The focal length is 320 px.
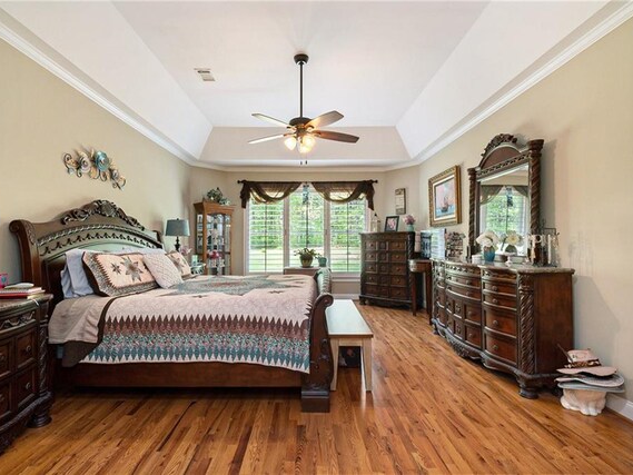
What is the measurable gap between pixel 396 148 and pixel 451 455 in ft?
16.3

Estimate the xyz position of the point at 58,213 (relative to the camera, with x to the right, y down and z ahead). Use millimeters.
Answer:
(-2308, -219, 2800)

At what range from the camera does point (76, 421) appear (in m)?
2.16

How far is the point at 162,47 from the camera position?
322 cm

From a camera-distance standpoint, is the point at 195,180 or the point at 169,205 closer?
the point at 169,205

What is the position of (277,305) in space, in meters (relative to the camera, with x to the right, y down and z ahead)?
(-0.30, 0.51, 2.42)

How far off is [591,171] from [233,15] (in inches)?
125

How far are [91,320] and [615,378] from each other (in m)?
3.74

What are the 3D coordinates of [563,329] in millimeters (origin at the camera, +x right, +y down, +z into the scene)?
(1956, 733, 2670)

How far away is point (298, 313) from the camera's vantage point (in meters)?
2.39

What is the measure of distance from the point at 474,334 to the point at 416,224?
3212 mm

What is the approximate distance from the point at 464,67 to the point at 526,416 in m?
3.29

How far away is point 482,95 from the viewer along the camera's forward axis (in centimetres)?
365

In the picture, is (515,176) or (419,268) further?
(419,268)

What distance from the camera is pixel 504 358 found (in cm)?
283

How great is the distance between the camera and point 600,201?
2514 millimetres

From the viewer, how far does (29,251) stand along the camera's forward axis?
7.73 ft

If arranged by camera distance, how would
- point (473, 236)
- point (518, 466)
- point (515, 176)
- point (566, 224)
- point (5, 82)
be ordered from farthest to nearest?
point (473, 236)
point (515, 176)
point (566, 224)
point (5, 82)
point (518, 466)

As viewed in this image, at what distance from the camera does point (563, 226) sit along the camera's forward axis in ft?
9.35

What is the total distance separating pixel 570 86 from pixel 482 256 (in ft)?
5.43

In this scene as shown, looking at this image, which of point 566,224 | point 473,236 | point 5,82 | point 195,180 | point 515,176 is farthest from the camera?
point 195,180

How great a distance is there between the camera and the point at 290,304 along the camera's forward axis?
2431 millimetres

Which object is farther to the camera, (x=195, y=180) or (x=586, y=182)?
(x=195, y=180)
